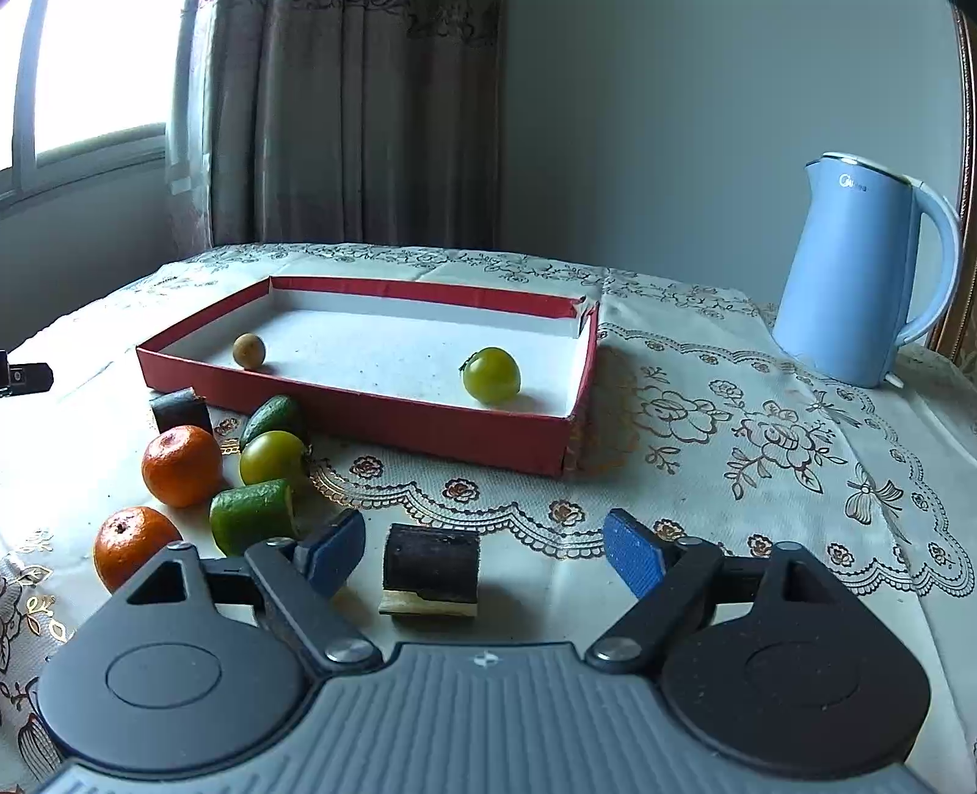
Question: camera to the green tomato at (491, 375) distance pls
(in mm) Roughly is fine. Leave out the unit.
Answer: 273

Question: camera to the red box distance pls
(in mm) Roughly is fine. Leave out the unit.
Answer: 231

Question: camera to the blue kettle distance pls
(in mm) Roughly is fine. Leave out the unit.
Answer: 318

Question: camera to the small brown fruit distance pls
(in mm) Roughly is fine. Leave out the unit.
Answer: 301

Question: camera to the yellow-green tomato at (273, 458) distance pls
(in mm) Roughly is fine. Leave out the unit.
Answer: 194

